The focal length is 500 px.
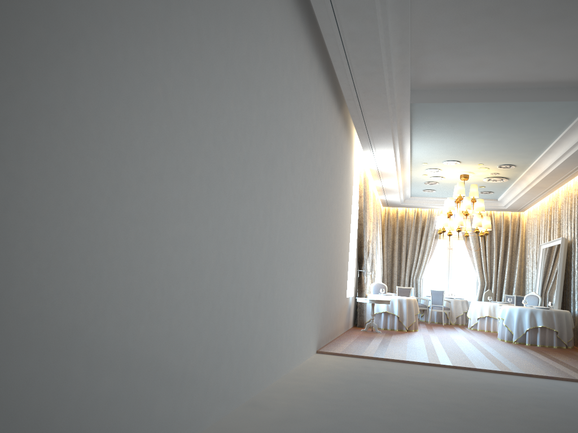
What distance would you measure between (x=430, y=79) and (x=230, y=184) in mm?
5675

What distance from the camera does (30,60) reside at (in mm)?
1841

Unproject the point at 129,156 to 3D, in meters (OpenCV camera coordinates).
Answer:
(-0.80, -0.30, 2.50)

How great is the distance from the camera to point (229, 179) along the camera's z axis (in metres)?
3.86

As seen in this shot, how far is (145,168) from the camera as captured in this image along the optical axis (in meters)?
2.65

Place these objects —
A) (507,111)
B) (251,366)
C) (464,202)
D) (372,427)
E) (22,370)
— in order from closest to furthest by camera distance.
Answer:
(22,370)
(372,427)
(251,366)
(507,111)
(464,202)

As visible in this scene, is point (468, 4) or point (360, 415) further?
point (468, 4)

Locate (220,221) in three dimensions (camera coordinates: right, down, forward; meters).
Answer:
(-0.51, 0.04, 3.72)

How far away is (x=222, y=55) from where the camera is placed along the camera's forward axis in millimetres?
3619

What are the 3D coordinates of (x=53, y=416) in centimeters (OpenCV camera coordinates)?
(-96, 82, 205)

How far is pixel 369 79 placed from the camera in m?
7.32

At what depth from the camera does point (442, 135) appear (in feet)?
34.5

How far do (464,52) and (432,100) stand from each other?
149cm

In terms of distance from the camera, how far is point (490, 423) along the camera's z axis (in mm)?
4391

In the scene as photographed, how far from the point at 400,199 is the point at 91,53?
15.8m

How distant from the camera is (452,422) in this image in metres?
4.34

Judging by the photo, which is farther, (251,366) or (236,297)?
(251,366)

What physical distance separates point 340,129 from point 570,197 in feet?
24.0

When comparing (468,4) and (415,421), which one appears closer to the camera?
(415,421)

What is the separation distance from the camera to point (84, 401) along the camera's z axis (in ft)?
7.33

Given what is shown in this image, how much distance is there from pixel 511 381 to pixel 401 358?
161cm

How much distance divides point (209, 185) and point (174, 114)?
67cm

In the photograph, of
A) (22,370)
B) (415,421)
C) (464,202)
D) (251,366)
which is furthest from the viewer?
(464,202)
